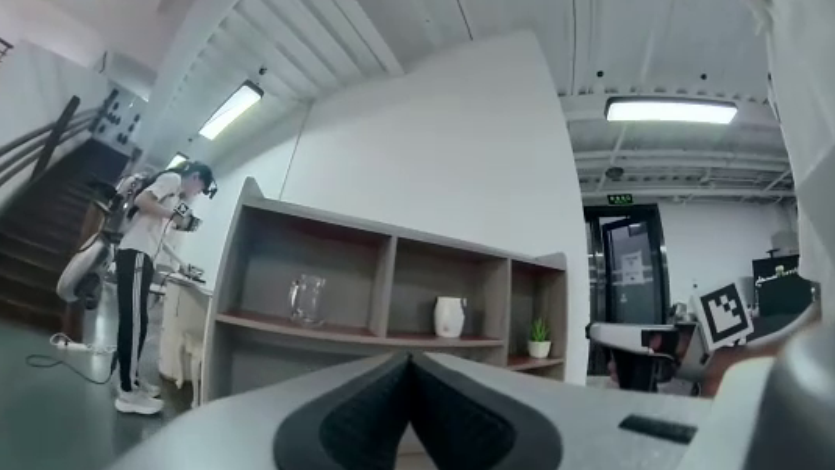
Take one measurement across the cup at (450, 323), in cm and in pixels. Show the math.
Real size ≈ 9.8 cm
Edges: (450, 297), (450, 338)
Apparent size = 338 − 297 = 41 px
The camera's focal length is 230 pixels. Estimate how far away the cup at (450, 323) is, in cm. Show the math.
Distance from the camera = focal length × real size / apparent size = 230 × 9.8 / 41 = 55.0 cm
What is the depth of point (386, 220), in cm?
121.9
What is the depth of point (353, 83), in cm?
181.8
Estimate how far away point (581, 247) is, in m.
0.768
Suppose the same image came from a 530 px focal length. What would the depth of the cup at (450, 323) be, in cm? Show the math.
Distance from the camera = focal length × real size / apparent size = 530 × 9.8 / 41 = 126.7 cm
